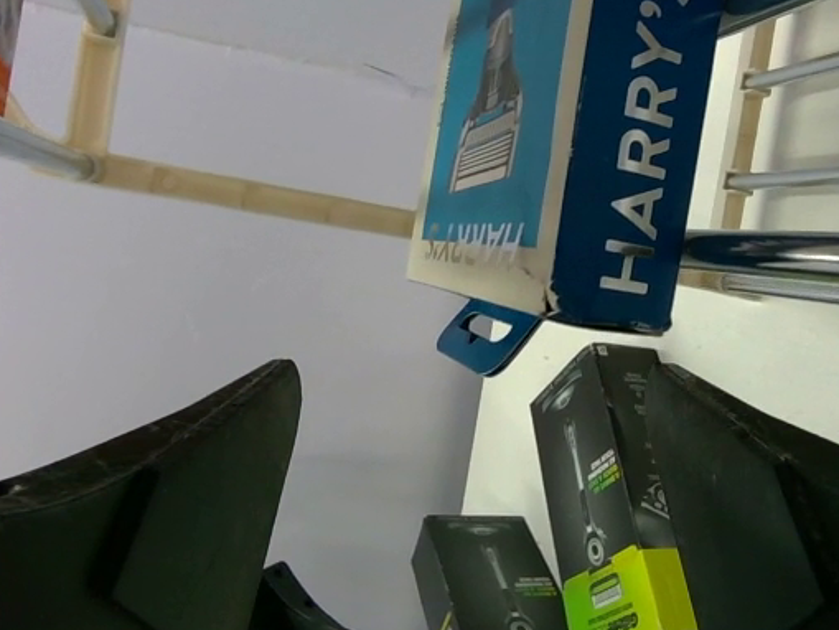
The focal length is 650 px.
> To line up with the bright blue pack, should the gripper slide right or left?
right
> With respect to the bright blue pack, where is the green box near (628, 607) in depth from the camera: farther or closer?
farther
> When the green box near (628, 607) is moved to the bright blue pack, is the motion up or down in the image?
up
